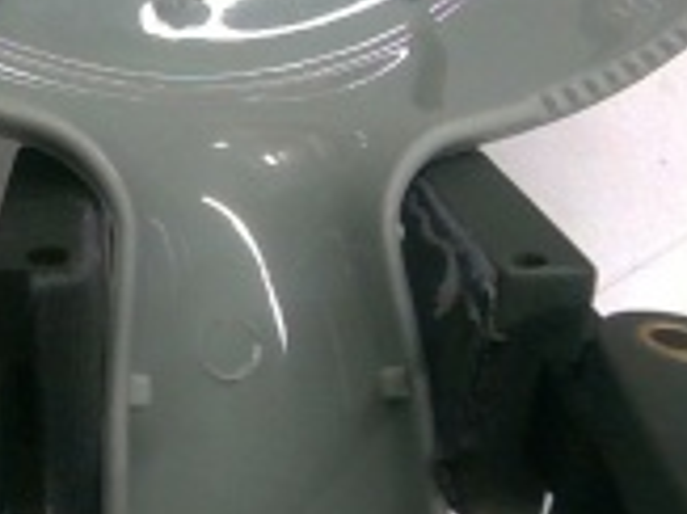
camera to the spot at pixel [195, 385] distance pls 8.6 cm.
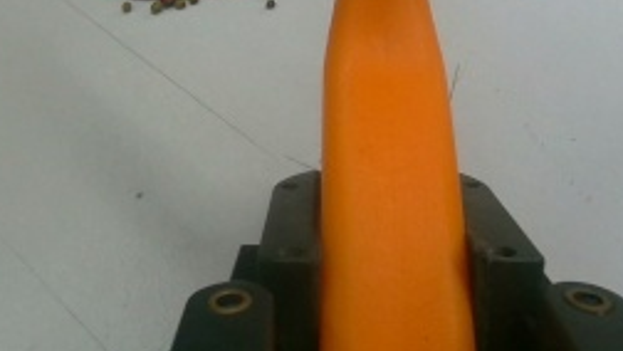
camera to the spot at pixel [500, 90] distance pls 24.3 cm.
